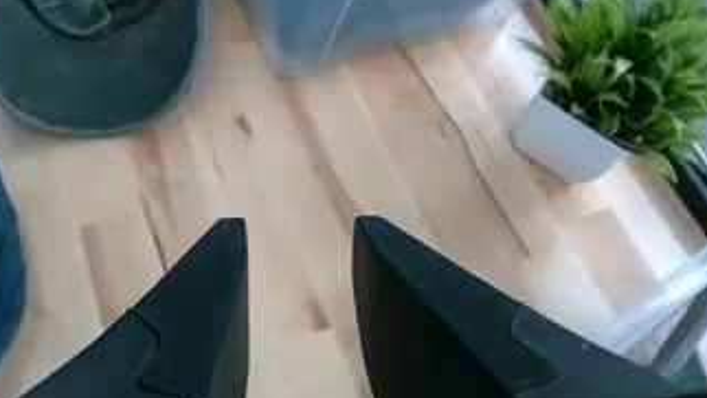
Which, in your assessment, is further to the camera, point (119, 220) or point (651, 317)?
point (119, 220)

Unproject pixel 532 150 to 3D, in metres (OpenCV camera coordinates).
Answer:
(0.123, -0.035, 0.527)

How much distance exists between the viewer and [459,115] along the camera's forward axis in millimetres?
543

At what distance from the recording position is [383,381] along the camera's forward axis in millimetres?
95

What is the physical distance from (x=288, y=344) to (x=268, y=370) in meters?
0.020

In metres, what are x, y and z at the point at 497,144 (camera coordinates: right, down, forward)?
(0.102, -0.041, 0.539)

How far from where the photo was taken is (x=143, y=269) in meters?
0.441

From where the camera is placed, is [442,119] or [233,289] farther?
[442,119]

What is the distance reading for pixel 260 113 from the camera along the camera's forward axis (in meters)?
0.510

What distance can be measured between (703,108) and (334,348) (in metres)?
0.249

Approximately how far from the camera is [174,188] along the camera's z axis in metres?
0.470

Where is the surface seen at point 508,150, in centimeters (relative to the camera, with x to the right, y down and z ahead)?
(10.9, -3.6, 53.7)

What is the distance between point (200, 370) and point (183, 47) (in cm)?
44.5

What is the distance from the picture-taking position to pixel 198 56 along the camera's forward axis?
18.48 inches

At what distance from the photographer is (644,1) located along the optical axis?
435 mm

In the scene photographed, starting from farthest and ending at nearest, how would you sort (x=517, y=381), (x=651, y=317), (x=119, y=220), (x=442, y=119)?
(x=442, y=119), (x=119, y=220), (x=651, y=317), (x=517, y=381)

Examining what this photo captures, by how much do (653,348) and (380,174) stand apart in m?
0.215

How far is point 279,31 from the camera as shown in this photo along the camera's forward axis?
48.2 centimetres

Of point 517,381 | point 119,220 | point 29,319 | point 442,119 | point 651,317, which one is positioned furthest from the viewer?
point 442,119

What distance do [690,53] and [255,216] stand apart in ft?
0.892

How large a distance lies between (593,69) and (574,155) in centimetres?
7.9

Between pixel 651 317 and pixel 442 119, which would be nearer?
pixel 651 317

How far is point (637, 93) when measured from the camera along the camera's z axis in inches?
17.17
